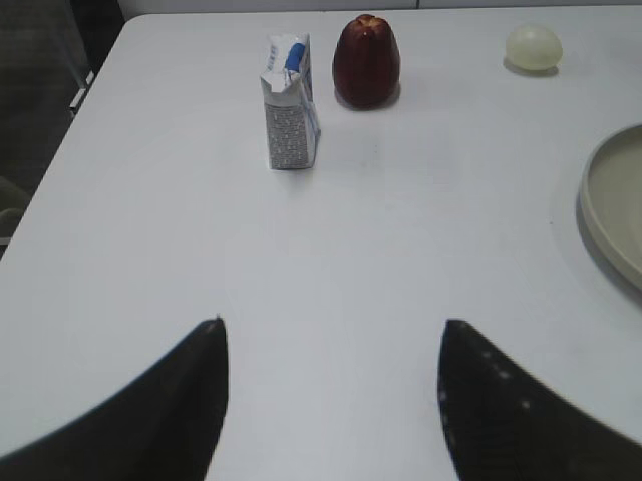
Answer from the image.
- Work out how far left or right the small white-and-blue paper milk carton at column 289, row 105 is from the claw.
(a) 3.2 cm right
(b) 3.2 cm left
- b
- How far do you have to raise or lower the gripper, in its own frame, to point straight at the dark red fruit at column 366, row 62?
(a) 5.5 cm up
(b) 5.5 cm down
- a
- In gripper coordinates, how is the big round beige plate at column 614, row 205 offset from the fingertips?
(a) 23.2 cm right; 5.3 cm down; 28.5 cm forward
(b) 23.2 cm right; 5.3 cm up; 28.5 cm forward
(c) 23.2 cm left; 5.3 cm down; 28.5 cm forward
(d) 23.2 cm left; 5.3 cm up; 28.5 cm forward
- a
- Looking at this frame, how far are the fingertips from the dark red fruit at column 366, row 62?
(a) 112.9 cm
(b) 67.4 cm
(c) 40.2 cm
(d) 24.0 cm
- c
